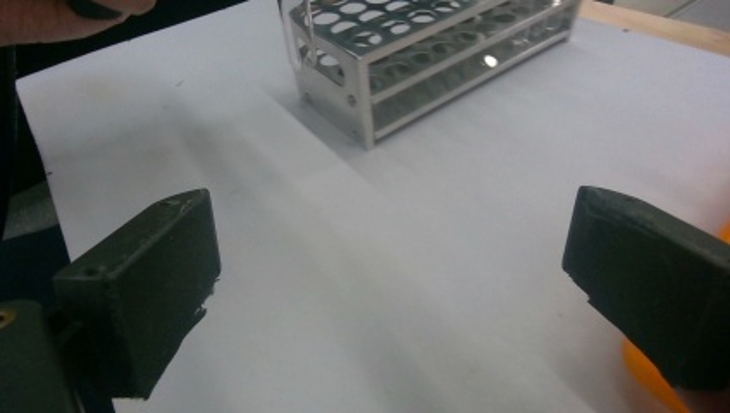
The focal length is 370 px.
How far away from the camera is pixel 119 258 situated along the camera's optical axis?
0.062 metres

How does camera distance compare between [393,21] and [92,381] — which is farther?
[393,21]

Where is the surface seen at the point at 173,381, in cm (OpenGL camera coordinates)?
(-9.1, -8.3, -17.7)

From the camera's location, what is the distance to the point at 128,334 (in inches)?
2.42

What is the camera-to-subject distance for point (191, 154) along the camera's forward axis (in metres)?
0.293

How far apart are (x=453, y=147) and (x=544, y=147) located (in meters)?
0.063

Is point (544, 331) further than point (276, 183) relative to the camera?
No

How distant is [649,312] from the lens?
0.226 ft

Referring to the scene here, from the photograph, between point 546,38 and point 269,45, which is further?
point 269,45

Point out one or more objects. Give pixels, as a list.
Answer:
- silver rack (414,52)

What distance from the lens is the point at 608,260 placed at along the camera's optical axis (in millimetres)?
76

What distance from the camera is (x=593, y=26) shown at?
1.228ft

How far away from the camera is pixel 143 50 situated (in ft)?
1.393

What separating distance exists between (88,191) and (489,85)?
1.077 feet

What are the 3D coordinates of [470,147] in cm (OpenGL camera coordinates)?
(7.8, 4.4, -27.0)

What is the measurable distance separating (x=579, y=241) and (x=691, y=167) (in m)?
0.228

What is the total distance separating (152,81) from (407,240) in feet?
1.050

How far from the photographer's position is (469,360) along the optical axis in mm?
172
